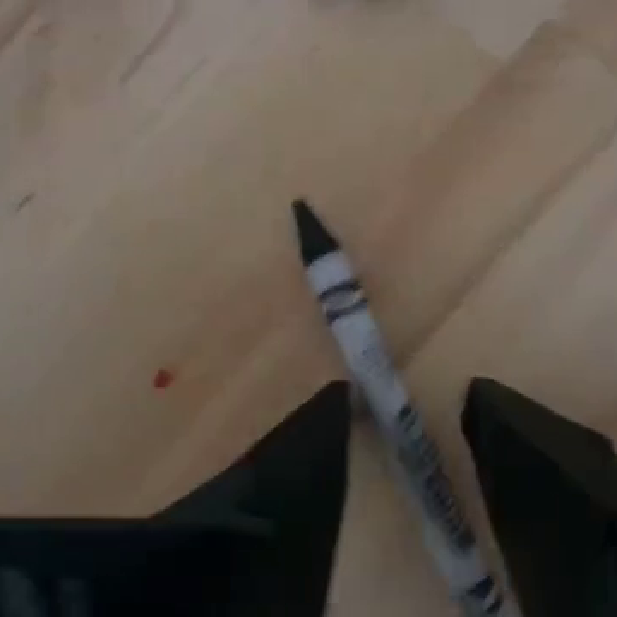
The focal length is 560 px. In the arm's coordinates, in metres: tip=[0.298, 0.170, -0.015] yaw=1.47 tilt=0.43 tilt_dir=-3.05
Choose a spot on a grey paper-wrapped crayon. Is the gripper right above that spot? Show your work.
Grey paper-wrapped crayon: pixel (376, 371)
Spot straight below the gripper: (422, 410)
Offset right in the image ≈ -0.008 m
Offset up in the image ≈ 0.008 m
Image right, in the arm's axes = (cos(yaw), sin(yaw)) = (cos(1.47), sin(1.47)) = (0.101, 0.995)
Image up, in the arm's axes = (-sin(yaw), cos(yaw)) = (-0.995, 0.101)
Move = offset right × image right + offset up × image up = -0.008 × (0.101, 0.995) + 0.008 × (-0.995, 0.101) = (-0.009, -0.007) m
Target = tip + move = (0.298, 0.170) + (-0.009, -0.007) = (0.289, 0.163) m
Distance to move = √((-0.009)² + (-0.007)²) = 0.011 m
Lined up (within 0.02 m)? 0.011 < 0.02, so yes
